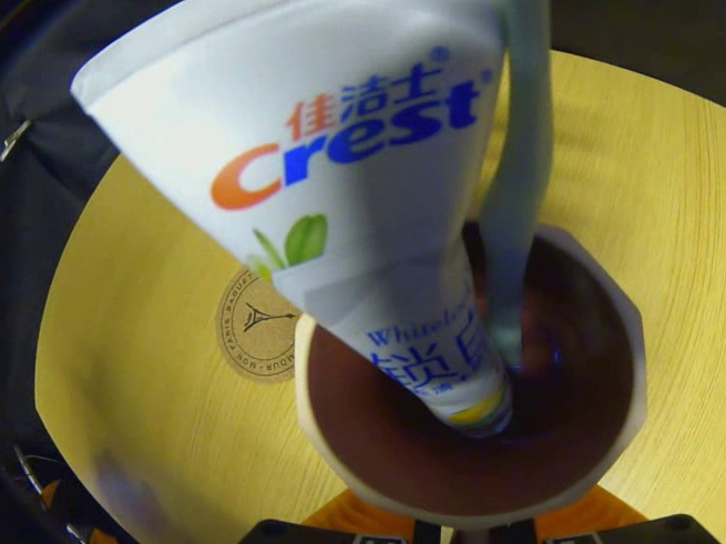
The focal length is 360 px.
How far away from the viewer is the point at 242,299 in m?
0.261

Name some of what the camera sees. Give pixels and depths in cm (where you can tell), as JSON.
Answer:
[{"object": "pale green toothbrush", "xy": [522, 133]}, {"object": "white toothpaste tube", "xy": [334, 154]}, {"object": "round cork coaster", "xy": [256, 325], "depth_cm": 24.9}]

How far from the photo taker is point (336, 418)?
0.294ft

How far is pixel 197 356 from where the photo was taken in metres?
0.264

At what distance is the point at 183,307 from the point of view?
0.286 metres

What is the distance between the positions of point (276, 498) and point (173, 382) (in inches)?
5.46

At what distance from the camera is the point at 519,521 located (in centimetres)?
6.6

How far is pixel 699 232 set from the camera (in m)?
0.153

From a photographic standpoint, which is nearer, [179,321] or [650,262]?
[650,262]

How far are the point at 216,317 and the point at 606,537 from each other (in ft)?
0.920

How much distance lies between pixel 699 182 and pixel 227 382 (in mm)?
390

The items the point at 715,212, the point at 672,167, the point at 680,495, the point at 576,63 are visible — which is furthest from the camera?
the point at 576,63

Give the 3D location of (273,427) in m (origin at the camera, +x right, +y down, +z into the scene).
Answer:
(-0.069, 0.117, 0.221)

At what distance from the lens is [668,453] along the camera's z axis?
0.122 meters

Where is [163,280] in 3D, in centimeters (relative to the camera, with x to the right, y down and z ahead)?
(-19.9, 0.7, 30.8)

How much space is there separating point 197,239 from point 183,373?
0.431 feet

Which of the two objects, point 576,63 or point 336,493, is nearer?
point 336,493

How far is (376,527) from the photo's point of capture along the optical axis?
7.6cm
